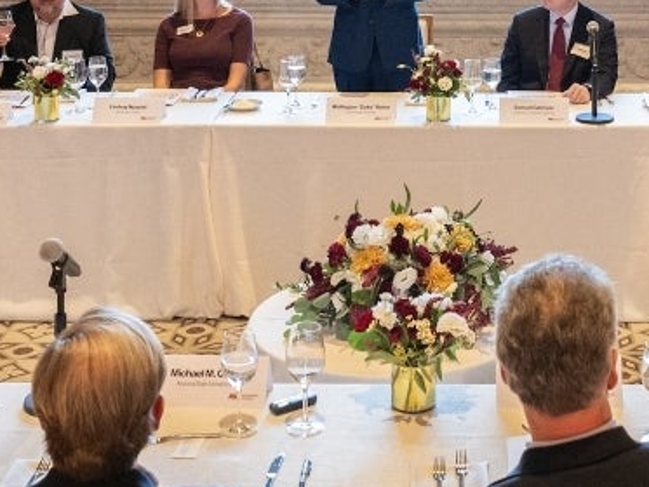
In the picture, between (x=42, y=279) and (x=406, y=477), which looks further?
(x=42, y=279)

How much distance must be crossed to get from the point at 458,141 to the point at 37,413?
11.9ft

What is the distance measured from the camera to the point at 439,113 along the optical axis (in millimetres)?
6059

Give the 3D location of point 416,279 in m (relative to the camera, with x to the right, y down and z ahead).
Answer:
(0.17, 0.07, 3.63)

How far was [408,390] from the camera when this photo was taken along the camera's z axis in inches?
137

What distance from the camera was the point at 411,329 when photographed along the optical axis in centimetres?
347

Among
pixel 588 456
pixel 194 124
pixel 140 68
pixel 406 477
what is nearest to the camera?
pixel 588 456

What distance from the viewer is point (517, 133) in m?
5.97

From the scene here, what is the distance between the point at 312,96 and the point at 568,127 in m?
1.05

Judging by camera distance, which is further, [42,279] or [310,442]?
[42,279]

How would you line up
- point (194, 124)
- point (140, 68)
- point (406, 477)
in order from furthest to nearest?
point (140, 68) > point (194, 124) > point (406, 477)

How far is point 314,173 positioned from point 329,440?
2.80 meters

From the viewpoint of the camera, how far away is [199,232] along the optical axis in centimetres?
614

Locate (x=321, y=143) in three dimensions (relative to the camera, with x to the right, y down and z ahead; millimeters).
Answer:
(-10, -308, 6021)

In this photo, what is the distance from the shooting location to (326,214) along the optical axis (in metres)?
6.07

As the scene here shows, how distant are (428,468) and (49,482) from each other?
2.76 feet

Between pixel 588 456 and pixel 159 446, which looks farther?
pixel 159 446

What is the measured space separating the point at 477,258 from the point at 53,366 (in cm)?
145

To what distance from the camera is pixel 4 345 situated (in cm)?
606

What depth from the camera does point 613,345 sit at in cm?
256

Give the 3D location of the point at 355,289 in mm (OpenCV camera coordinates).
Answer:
(59, 86, 3672)

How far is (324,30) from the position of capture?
29.3ft

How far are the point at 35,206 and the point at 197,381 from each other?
9.03 feet
